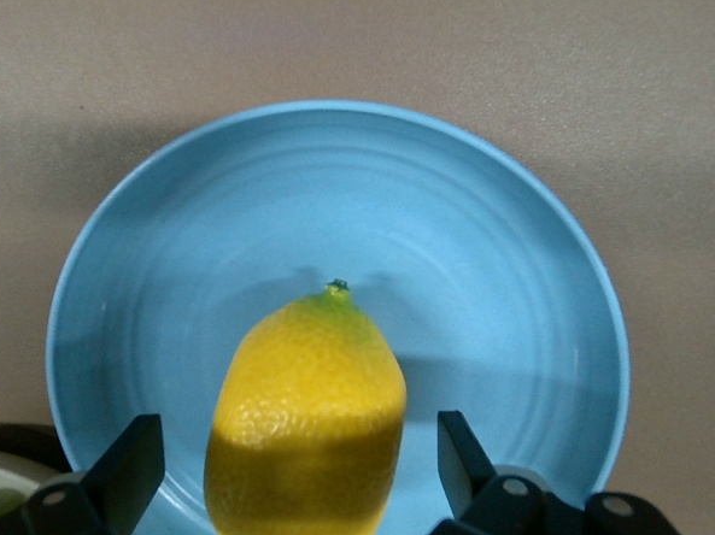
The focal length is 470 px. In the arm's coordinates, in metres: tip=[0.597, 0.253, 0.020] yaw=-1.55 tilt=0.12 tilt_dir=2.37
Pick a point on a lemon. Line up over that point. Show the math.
Lemon: at (305, 423)
Going straight down, the gripper lands at: (301, 418)
Error right in the picture ≈ 0.007 m
Error up in the picture ≈ 0.023 m
Picture right, in the arm's axes = (cos(yaw), sin(yaw)) = (cos(-1.55), sin(-1.55)) = (0.021, -1.000)
Picture up, in the arm's axes = (-sin(yaw), cos(yaw)) = (1.000, 0.021)
Move = error right × picture right + error up × picture up = 0.007 × (0.021, -1.000) + 0.023 × (1.000, 0.021) = (0.023, -0.007) m
New position = tip + move = (0.597, 0.253) + (0.023, -0.007) = (0.620, 0.246) m
Length of the move = √(0.023² + (-0.007)²) = 0.024 m
Lined up to begin with (within 0.02 m)? 0.024 ≥ 0.02, so no
